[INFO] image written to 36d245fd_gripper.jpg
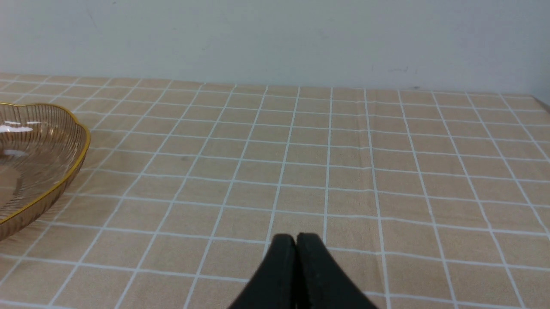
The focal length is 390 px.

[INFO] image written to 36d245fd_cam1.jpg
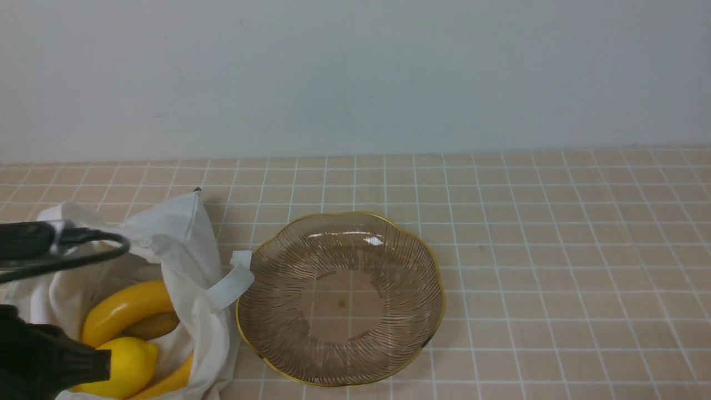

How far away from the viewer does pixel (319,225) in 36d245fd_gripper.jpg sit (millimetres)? 383
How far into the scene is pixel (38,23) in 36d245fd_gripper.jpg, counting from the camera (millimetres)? 626
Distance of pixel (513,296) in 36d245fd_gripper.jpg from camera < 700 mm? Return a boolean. true
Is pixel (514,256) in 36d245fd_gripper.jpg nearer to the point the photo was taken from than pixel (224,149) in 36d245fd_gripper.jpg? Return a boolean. true
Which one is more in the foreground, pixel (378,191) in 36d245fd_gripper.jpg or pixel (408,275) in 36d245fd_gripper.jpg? pixel (408,275) in 36d245fd_gripper.jpg
